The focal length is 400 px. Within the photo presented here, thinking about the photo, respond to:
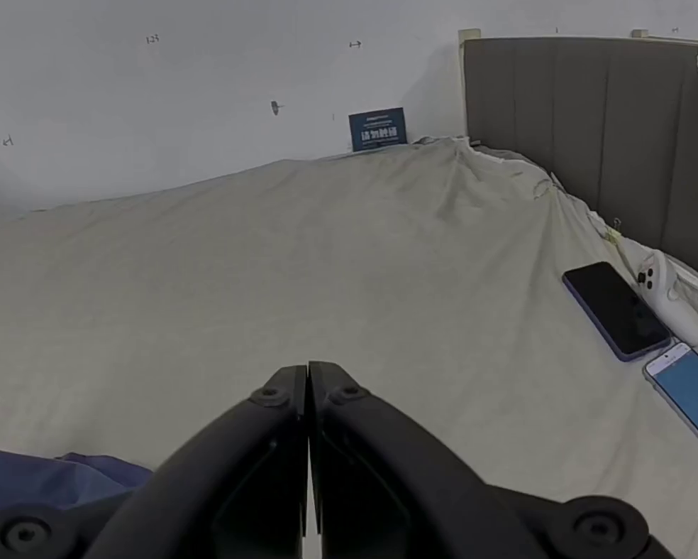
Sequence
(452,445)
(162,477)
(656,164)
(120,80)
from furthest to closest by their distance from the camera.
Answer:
(120,80), (656,164), (452,445), (162,477)

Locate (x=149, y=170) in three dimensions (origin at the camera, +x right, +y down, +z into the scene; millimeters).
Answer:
(-643, -330, 1155)

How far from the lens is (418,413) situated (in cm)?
38.8

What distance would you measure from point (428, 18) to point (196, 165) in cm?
86.8

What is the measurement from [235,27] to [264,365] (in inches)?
39.16

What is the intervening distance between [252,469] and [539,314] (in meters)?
0.467

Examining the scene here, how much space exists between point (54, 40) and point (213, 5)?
21.67 inches

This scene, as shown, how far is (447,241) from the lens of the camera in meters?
0.629

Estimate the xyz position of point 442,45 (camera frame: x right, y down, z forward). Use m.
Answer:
(0.309, -0.710, 1.089)

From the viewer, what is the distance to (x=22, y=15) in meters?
0.801

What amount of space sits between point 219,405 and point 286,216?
47.6 centimetres

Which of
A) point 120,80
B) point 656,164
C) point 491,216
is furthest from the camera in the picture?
point 120,80

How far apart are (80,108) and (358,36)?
0.922m

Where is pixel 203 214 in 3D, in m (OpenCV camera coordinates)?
(-0.337, -0.142, 0.883)

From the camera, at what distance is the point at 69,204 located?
3.825 feet

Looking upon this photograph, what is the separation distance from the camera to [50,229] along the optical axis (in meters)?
0.905

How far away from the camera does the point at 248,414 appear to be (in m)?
0.084

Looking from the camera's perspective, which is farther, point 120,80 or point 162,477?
point 120,80

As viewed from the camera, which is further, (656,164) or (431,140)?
(431,140)

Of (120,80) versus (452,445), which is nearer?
(452,445)

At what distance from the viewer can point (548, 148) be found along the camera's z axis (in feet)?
2.357

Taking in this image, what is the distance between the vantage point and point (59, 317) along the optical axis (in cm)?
55.3

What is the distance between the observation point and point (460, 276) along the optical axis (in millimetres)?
551
